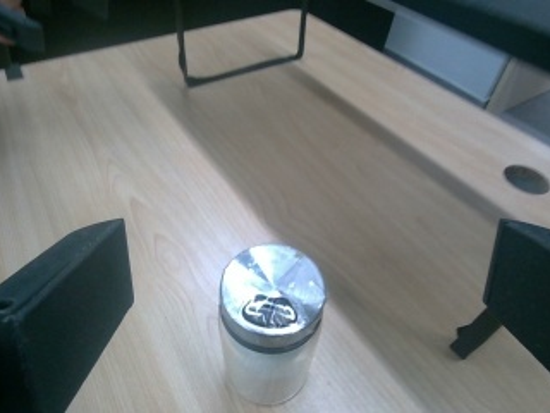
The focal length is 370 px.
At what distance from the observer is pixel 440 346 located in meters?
0.347

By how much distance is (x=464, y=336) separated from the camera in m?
0.332

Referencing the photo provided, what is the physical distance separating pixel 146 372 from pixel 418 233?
325 millimetres

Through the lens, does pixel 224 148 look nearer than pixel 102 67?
Yes

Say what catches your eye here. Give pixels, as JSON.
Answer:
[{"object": "jar", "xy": [272, 339]}]

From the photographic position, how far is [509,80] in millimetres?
1584

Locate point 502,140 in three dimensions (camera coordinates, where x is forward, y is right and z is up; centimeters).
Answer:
(59.6, 36.5, 10.6)

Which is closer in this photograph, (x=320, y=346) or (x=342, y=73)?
(x=320, y=346)

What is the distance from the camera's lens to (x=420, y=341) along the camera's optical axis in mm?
350

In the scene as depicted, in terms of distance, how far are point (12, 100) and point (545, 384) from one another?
791 millimetres

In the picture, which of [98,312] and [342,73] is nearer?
[98,312]

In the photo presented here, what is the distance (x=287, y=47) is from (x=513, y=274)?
79.4cm

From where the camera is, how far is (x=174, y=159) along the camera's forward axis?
0.519m

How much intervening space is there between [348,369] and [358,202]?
0.696ft

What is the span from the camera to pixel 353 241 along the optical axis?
428 millimetres

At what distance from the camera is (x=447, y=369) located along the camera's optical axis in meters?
0.333

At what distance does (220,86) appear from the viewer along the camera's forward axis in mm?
667

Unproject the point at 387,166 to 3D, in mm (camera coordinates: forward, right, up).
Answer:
(531, 160, 57)
